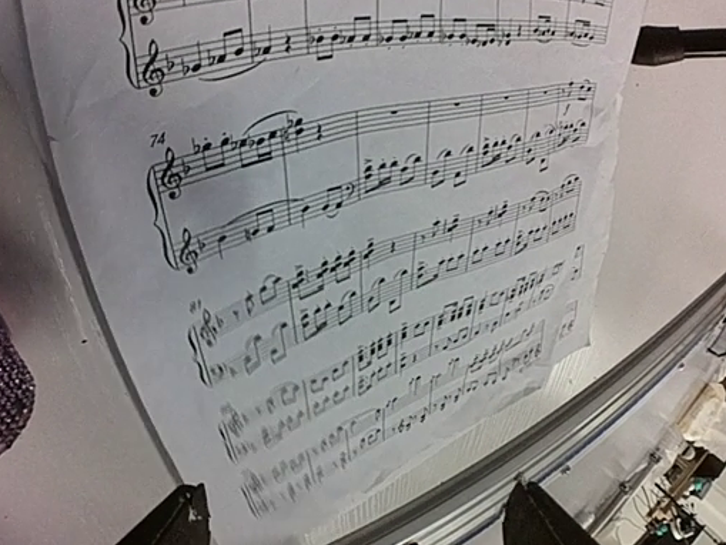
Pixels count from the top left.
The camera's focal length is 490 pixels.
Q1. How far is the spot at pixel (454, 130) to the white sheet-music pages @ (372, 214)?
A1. 1.6 in.

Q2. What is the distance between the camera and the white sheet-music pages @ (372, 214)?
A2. 6.1 in.

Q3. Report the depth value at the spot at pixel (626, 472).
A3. 31.0 in.

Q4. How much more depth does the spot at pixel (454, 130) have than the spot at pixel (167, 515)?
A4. 3.1 in.

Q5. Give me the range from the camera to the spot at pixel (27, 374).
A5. 3.9 in.

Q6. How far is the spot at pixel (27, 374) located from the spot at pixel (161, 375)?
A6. 1.9 in.

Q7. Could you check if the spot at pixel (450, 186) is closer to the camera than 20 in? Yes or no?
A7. Yes.

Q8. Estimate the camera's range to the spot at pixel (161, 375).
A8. 5.6 in.

